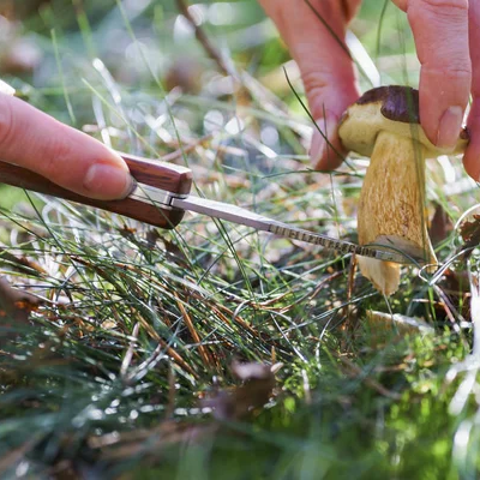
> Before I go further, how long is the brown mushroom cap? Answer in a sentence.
My estimate is 2 inches.
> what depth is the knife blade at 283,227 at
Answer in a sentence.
The camera is 14 inches from the knife blade at 283,227.
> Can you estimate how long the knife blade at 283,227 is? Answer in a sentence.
It's 4 inches long.
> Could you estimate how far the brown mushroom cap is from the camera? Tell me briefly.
Around 15 inches.
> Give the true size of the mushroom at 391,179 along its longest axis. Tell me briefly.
Roughly 3 inches at its longest.
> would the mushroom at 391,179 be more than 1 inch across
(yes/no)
yes
